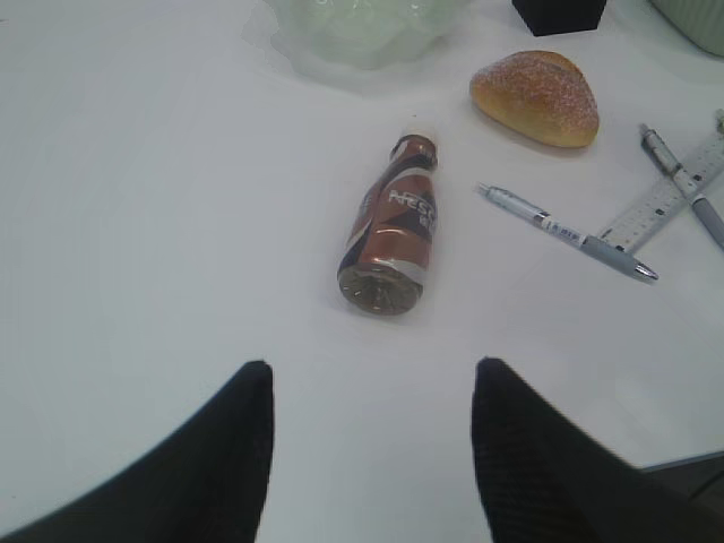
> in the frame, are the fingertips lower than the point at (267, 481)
No.
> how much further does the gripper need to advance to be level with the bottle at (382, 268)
22.3 cm.
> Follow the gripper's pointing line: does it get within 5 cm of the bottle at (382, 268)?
No.
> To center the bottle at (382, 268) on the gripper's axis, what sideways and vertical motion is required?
Right 0.9 cm, down 6.3 cm.
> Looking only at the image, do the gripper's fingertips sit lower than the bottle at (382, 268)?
Yes.
